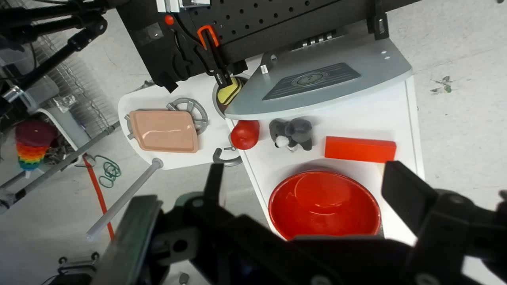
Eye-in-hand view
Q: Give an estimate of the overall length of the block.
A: approximately 9.2 centimeters
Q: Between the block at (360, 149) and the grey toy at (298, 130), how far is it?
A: approximately 9.3 centimeters
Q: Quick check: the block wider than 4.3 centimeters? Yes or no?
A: no
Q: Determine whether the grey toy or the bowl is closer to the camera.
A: the grey toy
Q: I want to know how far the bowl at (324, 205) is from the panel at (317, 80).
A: approximately 20.6 centimeters
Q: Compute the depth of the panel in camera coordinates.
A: approximately 40.8 centimeters
